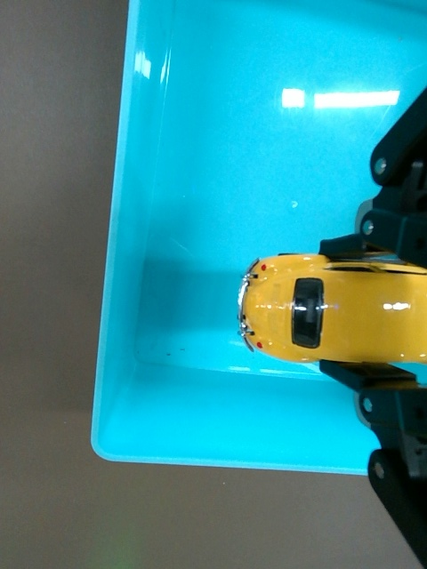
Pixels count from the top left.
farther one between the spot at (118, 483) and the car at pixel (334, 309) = the spot at (118, 483)
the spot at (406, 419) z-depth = 9 cm
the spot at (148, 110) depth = 22 cm
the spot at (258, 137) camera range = 26 cm
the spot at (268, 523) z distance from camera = 37 cm
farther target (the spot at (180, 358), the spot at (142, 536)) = the spot at (142, 536)
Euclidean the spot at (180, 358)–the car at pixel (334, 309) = 19 cm
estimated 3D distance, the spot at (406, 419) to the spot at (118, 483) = 33 cm
